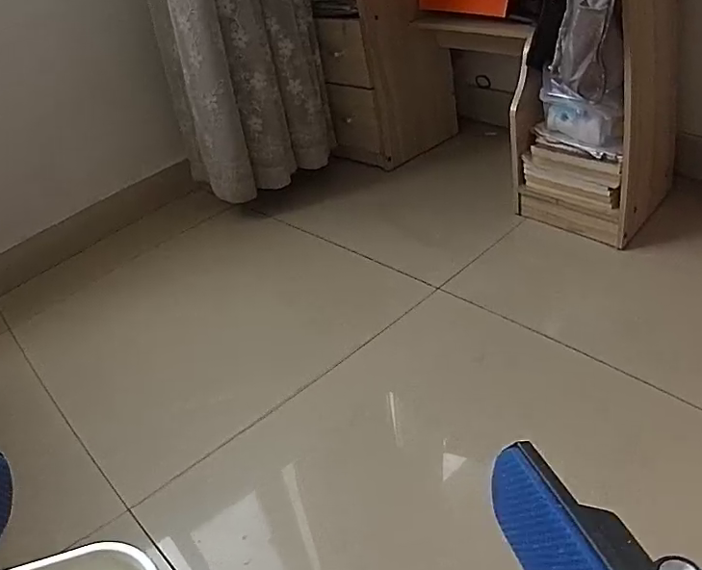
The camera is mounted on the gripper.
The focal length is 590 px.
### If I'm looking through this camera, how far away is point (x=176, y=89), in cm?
~119.3cm

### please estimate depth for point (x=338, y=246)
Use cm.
~114.3cm

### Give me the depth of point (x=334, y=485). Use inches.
~27.3in

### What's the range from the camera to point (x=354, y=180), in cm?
~137.5cm

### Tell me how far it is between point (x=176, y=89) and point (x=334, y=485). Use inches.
~35.6in

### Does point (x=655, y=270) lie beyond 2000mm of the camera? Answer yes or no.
no

